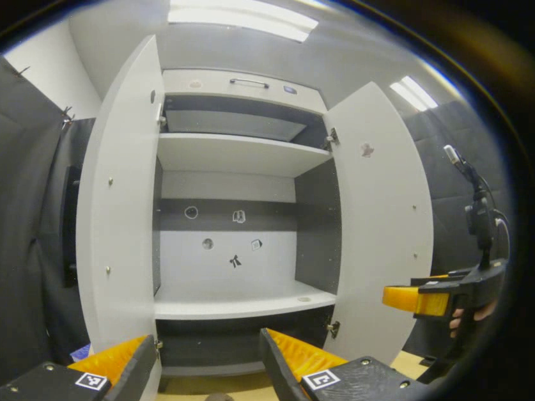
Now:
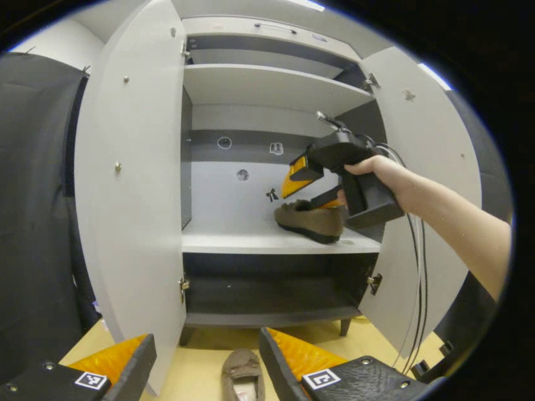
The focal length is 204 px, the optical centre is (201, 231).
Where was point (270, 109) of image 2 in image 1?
[234, 177]
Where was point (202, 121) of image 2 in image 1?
[171, 189]
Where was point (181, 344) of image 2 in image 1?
[160, 391]
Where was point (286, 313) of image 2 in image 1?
[254, 364]
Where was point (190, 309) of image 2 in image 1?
[165, 364]
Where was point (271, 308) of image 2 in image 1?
[241, 361]
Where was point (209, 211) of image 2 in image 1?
[177, 280]
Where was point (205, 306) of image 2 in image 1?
[178, 361]
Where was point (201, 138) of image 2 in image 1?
[169, 208]
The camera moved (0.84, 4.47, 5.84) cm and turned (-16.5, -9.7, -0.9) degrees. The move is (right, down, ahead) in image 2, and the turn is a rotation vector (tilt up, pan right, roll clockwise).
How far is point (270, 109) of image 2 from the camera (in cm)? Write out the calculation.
Match in image 1: (234, 177)
Lens distortion: too large to triangulate
Estimated depth ≈ 51.3 cm
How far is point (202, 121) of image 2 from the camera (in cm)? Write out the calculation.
Match in image 1: (171, 189)
Lens distortion: too large to triangulate
Estimated depth ≈ 55.1 cm
